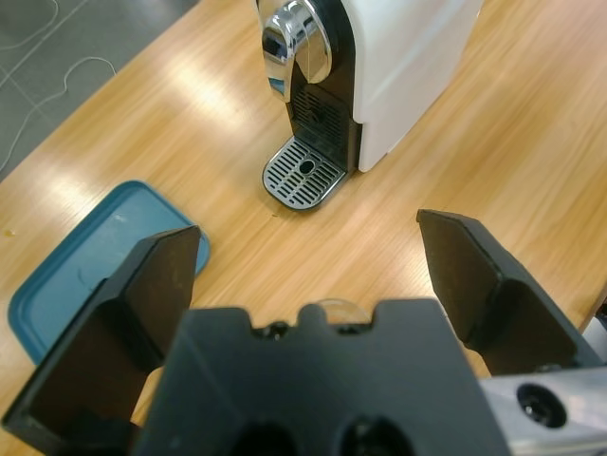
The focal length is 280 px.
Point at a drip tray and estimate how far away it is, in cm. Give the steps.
Location: (300, 178)
Edges: (283, 202), (317, 153)
Span in the image = √((317 − 283)² + (202 − 153)²) = 60 px
Real span ≈ 7.2 cm
Depth = focal length × real span ÷ span in the image = 280 × 7.2 ÷ 60 = 33.6 cm
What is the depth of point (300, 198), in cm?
32.1
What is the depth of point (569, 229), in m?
0.303
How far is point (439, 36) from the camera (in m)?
0.242
